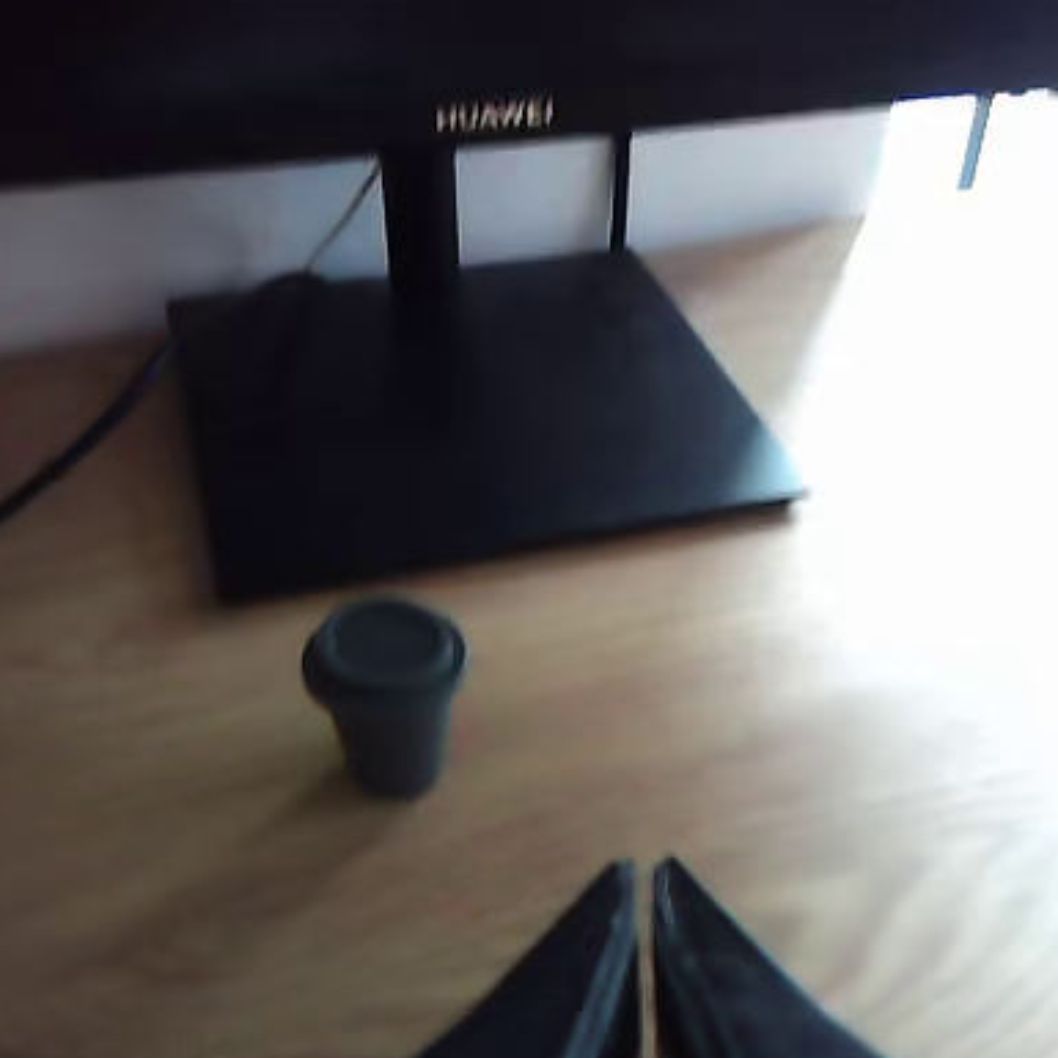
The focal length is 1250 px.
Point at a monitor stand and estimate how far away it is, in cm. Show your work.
Pixel: (471, 408)
Endpoints: (184, 403), (679, 312)
Apparent span = √((679 - 184)² + (403 - 312)²) = 503 px
Physical span ≈ 17.8 cm
Distance from the camera = focal length · physical span / apparent span = 1250 · 17.8 / 503 = 44.2 cm
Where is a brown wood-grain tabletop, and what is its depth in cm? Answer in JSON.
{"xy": [61, 864], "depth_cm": 27.9}
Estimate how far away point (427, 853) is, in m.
0.283
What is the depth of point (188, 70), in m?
0.299
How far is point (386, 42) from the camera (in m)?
0.310
